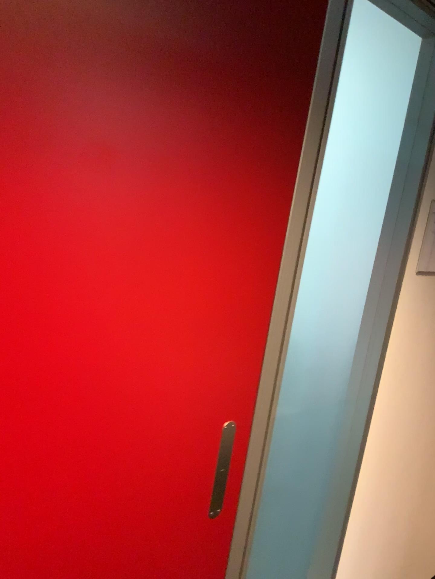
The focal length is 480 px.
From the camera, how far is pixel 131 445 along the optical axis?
2.95ft

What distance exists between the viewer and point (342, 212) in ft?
4.34

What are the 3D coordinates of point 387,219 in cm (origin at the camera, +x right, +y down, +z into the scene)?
(50, -19, 140)

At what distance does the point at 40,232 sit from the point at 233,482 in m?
0.74

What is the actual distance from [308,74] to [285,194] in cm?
24

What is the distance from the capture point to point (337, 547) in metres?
1.54

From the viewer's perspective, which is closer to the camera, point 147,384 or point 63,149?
point 63,149

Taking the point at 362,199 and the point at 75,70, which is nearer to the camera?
the point at 75,70

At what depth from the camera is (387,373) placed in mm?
1489

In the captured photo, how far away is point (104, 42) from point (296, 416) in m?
1.08

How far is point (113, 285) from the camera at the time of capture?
31.4 inches

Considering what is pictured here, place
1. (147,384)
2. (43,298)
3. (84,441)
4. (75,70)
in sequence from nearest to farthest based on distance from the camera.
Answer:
1. (75,70)
2. (43,298)
3. (84,441)
4. (147,384)

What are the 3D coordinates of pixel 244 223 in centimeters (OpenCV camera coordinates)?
(6, -12, 95)

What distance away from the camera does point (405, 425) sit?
1.63 m

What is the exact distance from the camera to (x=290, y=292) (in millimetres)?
1090

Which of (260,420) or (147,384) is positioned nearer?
(147,384)

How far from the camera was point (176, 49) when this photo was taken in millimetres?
771

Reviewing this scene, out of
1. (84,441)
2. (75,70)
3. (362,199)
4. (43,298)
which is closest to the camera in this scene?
(75,70)

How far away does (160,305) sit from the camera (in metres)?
0.87

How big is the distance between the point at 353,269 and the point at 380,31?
637mm

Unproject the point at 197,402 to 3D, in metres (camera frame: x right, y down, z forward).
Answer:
(-0.04, 0.25, 0.99)

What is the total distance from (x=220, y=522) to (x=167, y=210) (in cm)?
75

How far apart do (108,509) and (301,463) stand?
73 centimetres
